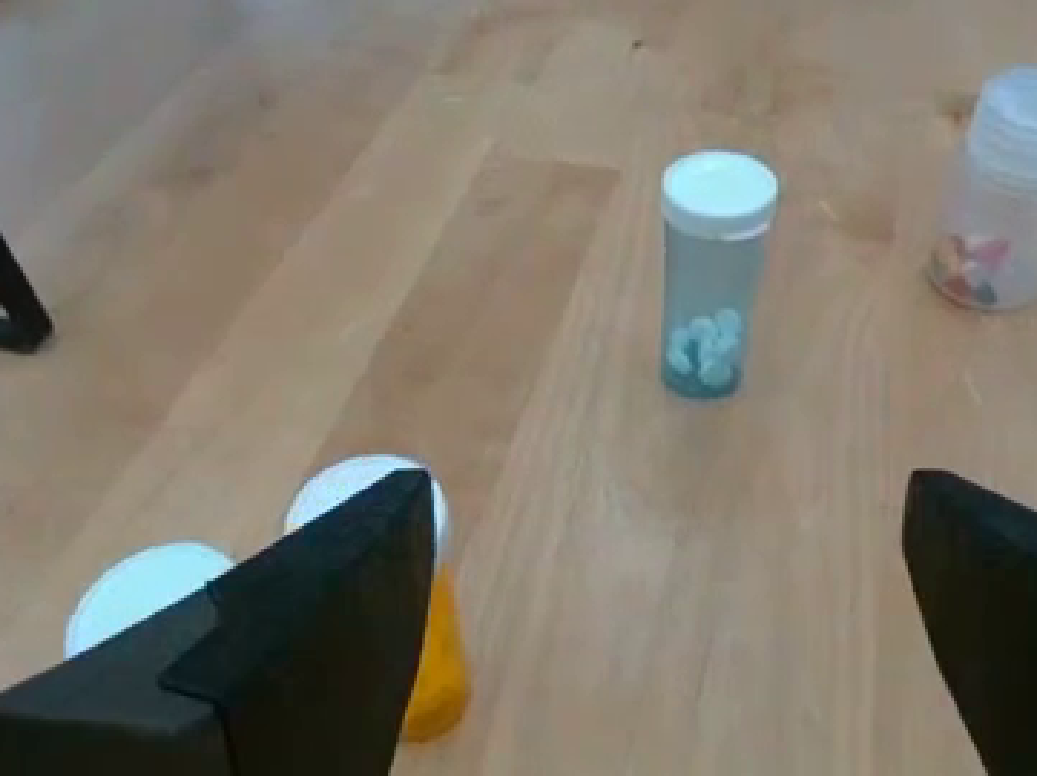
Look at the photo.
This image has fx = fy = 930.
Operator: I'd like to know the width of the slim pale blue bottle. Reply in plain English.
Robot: Best guess: 0.9 in.
